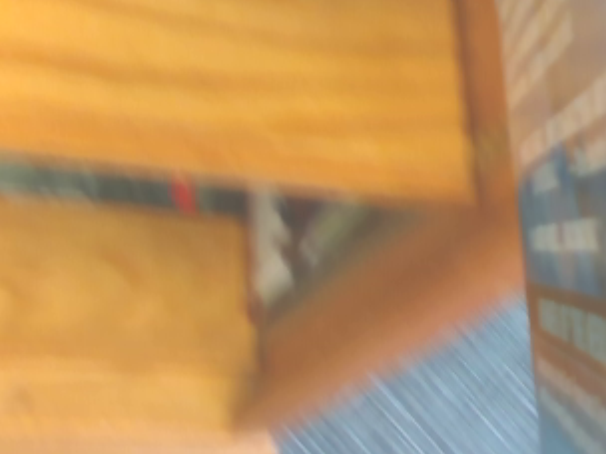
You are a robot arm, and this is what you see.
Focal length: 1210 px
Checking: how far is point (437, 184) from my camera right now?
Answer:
Approximately 0.659m
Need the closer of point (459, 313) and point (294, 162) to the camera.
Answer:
Point (294, 162)
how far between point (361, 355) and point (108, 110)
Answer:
Approximately 0.307m
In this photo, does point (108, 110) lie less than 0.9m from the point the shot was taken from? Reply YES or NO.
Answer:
YES
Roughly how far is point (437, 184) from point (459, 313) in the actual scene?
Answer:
Approximately 0.105m
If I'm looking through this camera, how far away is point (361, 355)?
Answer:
Approximately 0.829m
